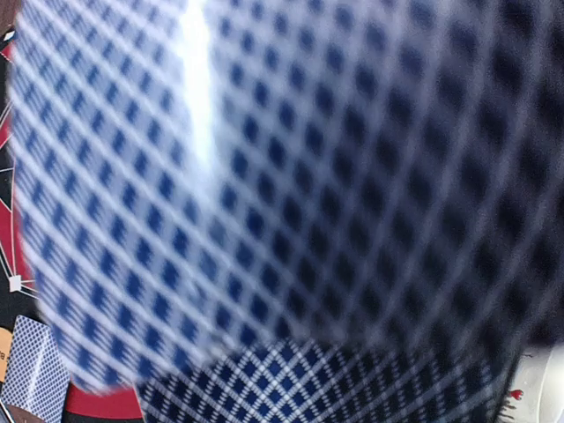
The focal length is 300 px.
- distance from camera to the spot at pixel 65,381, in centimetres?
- 15.8 cm
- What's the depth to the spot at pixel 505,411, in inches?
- 6.8 in
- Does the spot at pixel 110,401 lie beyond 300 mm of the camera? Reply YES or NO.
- NO
